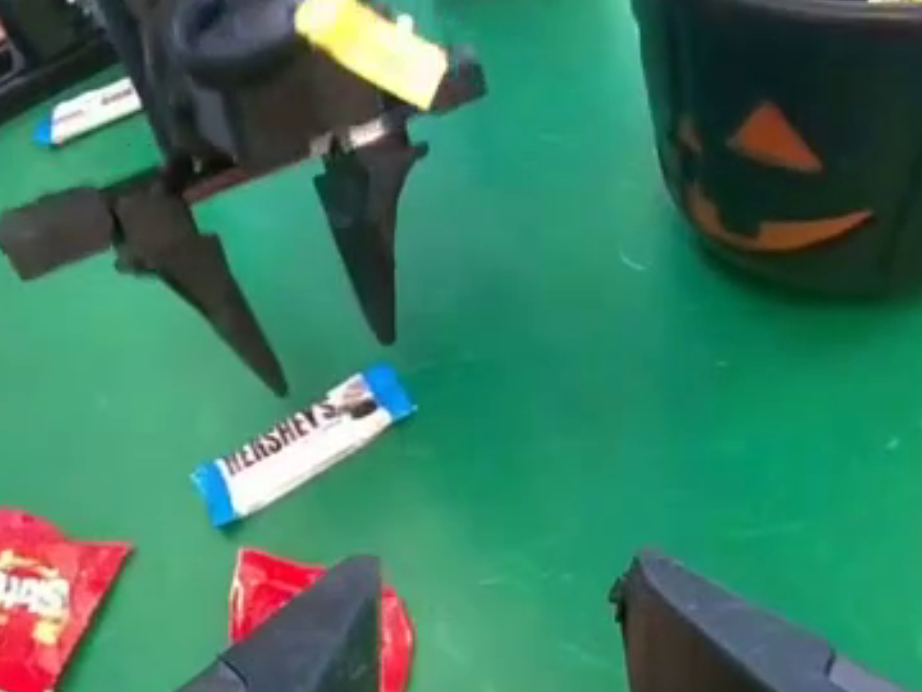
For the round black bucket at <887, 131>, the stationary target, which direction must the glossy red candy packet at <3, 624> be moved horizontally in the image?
right
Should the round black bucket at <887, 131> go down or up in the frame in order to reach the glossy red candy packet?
down
